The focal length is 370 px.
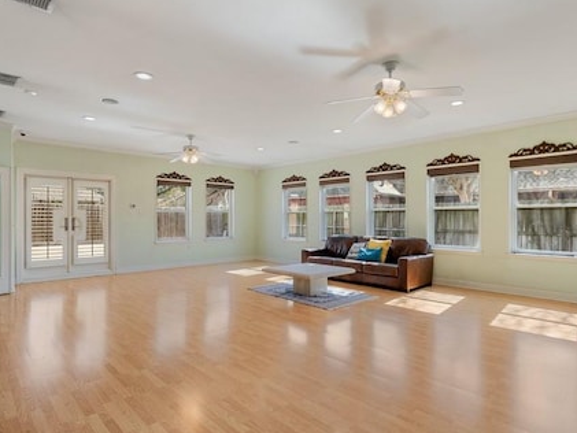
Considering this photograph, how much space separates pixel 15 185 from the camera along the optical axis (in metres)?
6.67

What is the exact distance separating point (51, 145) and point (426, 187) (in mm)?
7145

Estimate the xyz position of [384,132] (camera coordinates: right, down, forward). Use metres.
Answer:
(1.67, -1.46, 6.49)

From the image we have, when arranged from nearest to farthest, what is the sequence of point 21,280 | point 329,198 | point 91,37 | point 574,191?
point 91,37, point 574,191, point 21,280, point 329,198

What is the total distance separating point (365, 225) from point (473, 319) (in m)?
3.72

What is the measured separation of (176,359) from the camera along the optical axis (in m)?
3.18

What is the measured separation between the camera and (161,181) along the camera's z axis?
8.61 m

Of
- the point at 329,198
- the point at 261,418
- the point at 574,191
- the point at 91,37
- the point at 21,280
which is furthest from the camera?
the point at 329,198

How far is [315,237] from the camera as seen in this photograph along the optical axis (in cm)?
900

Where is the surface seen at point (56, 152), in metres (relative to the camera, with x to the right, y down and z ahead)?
(-4.47, -1.23, 7.11)

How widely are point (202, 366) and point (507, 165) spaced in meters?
5.53

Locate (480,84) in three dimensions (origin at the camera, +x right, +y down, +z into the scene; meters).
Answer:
(2.12, -1.46, 4.15)

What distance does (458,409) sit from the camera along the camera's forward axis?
2.38 meters

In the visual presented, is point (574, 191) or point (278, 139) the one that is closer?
point (574, 191)

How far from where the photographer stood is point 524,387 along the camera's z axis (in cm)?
269

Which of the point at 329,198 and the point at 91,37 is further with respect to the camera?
the point at 329,198

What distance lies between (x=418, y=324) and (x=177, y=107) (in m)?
4.06

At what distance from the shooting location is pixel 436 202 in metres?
6.93

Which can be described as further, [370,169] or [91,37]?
[370,169]

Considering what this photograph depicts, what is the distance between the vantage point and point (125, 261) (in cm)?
803

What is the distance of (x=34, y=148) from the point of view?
22.5 ft

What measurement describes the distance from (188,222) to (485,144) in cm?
662

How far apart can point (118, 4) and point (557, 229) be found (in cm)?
625
